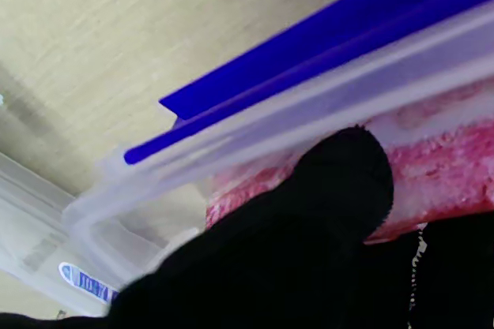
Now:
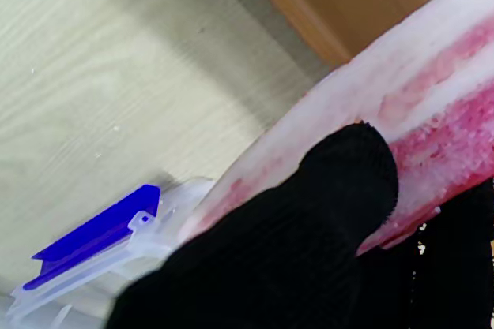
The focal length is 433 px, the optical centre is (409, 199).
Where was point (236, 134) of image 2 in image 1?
out of view
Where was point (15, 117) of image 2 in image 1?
out of view
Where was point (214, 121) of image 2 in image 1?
out of view
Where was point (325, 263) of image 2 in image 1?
on the gripper
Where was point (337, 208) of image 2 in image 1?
on the gripper
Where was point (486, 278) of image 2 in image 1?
on the gripper
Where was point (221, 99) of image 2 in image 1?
out of view
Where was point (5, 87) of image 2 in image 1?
out of view
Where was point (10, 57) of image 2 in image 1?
out of view
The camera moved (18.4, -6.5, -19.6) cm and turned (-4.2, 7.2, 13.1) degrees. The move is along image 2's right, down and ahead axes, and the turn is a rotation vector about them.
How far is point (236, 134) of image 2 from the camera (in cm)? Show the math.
In image 1: out of view, so can't triangulate
Estimated depth ~ 26.0 cm
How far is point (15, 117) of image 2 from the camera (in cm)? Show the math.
In image 1: out of view, so can't triangulate
Estimated depth ~ 25.6 cm
